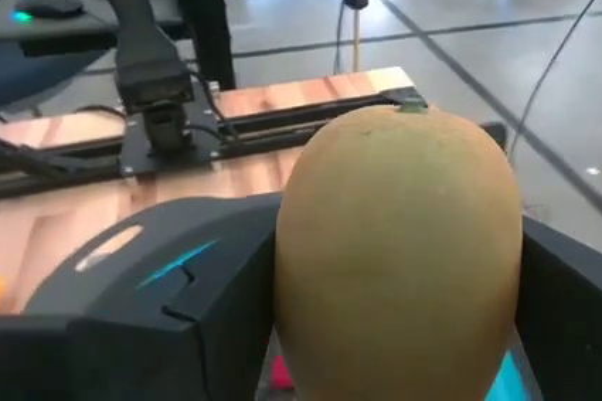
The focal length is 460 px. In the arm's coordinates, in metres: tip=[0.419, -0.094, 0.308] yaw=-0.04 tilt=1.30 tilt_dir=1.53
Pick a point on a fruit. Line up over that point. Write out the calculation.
Fruit: pixel (398, 262)
Going straight down, the gripper lands at: (400, 225)
Error right in the image: about -0.003 m
Error up in the image: about -0.026 m
Image right, in the arm's axes = (cos(yaw), sin(yaw)) = (cos(-0.04), sin(-0.04)) = (0.999, -0.040)
Image up, in the arm's axes = (-sin(yaw), cos(yaw)) = (0.040, 0.999)
Move = error right * image right + error up * image up = -0.003 * (0.999, -0.040) + (-0.026) * (0.040, 0.999) = (-0.004, -0.026) m
Target = tip + move = (0.419, -0.094) + (-0.004, -0.026) = (0.415, -0.120) m
Distance to move = sqrt((-0.004)^2 + (-0.026)^2) = 0.026 m
Lined up before the move (within 0.02 m)? 0.026 >= 0.02, so no
